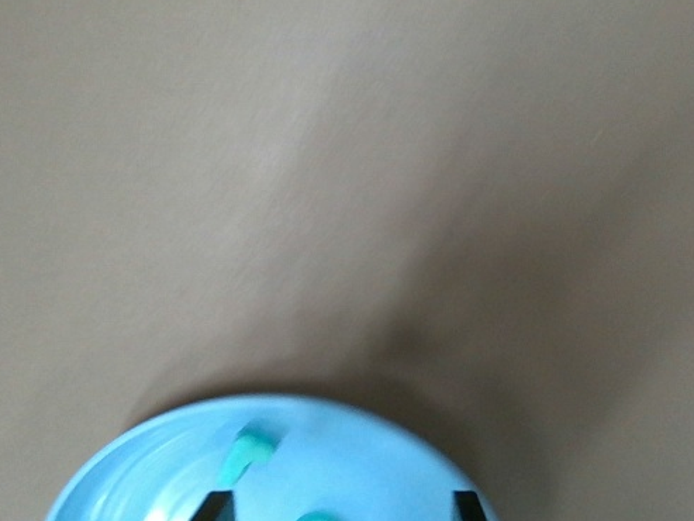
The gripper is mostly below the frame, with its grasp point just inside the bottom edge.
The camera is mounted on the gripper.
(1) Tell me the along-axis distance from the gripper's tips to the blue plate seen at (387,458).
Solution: Only counting the approach direction, the blue plate seen at (387,458) is forward of the fingertip plane by 5.5 cm.
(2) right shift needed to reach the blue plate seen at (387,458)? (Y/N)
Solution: Y
